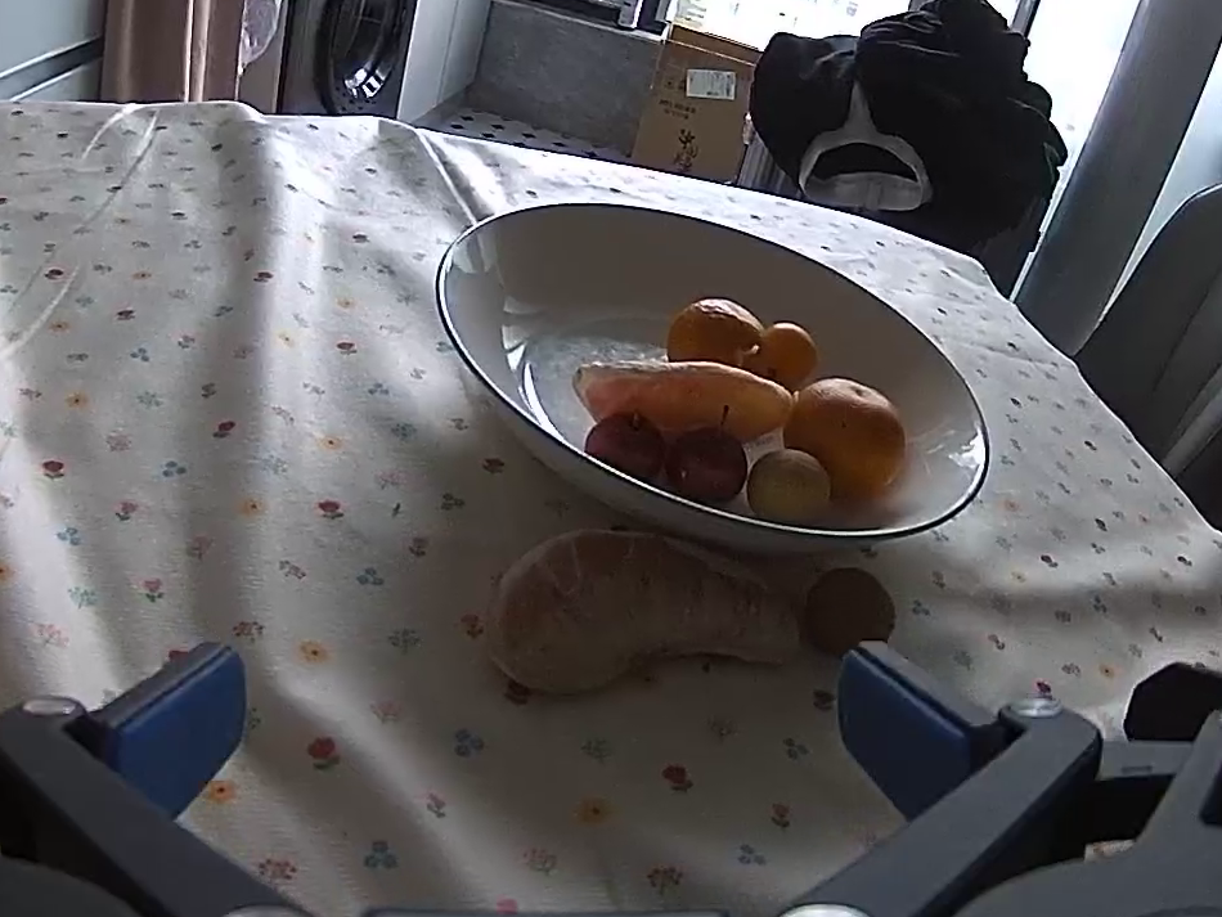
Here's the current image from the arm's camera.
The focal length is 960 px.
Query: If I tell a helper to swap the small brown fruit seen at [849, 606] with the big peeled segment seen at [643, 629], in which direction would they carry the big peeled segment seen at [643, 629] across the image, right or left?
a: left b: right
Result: b
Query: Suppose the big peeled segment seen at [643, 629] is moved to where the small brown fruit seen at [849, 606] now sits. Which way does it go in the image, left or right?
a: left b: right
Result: b
